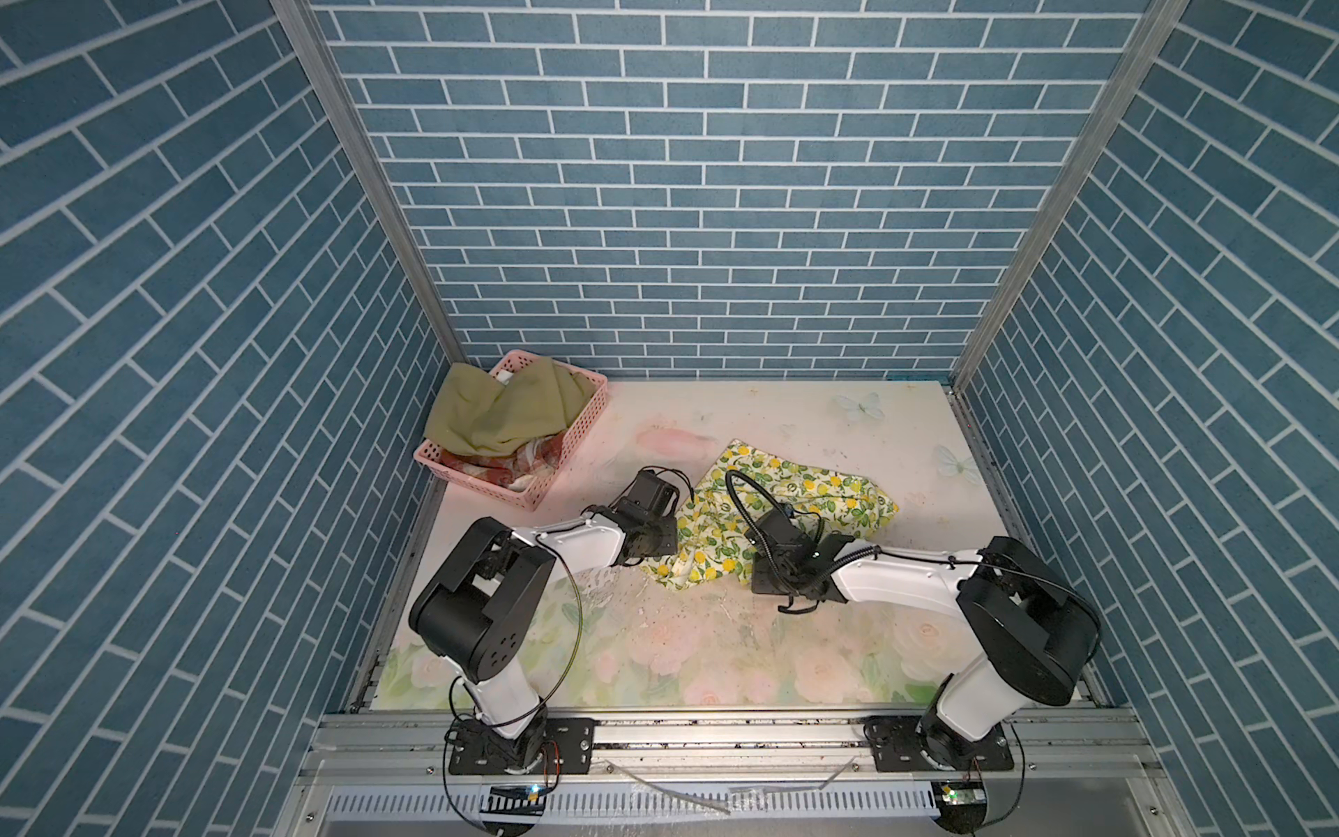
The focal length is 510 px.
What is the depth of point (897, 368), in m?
1.263
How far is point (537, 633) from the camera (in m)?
0.863
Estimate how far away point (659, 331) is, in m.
1.172
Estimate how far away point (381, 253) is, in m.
0.940
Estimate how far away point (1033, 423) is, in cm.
101.2
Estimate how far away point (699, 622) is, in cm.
87.5
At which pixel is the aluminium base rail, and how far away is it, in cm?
(650, 778), 72.9 cm
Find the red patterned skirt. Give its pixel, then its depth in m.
(536, 457), 0.930 m
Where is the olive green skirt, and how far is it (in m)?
(470, 412), 1.082 m
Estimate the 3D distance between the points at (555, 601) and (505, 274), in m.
0.659
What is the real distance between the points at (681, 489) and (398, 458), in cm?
58.0
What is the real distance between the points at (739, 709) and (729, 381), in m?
0.721
